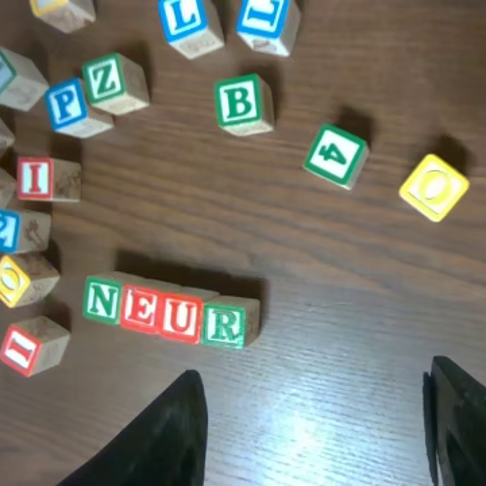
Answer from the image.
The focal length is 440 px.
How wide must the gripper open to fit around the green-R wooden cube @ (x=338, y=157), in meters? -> 0.032 meters
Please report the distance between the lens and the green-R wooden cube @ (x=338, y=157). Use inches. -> 10.5 inches
